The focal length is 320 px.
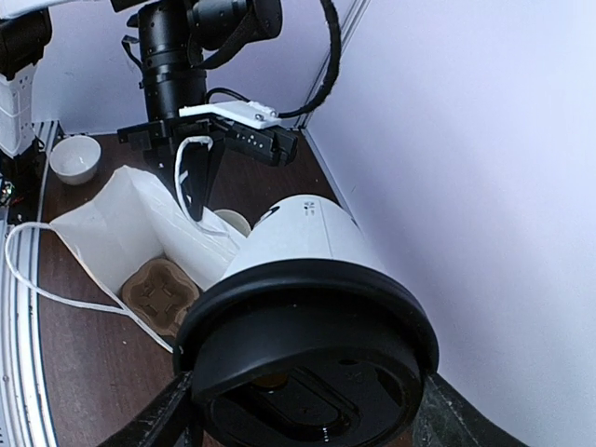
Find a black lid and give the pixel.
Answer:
[307,373]

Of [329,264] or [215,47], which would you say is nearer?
[329,264]

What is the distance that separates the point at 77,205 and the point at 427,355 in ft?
2.222

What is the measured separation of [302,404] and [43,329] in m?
0.549

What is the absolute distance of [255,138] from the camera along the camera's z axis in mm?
225

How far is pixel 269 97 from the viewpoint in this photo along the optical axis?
86.1 cm

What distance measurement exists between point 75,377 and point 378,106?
81.8 cm

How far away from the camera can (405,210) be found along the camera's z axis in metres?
0.668

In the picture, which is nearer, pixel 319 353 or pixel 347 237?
pixel 319 353

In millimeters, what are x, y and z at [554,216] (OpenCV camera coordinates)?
(395, -7, 387)

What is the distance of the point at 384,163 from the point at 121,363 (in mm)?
671

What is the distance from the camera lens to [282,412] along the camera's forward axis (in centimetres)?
8.2

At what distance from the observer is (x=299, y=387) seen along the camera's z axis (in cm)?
7.6

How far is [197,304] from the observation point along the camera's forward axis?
0.083 m

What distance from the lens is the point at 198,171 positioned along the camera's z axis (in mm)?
264

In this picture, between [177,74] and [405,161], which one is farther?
[405,161]

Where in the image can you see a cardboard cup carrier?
(166, 293)

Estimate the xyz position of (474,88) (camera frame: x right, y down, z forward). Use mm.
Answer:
(312, -240, 481)

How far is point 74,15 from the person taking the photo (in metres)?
0.440
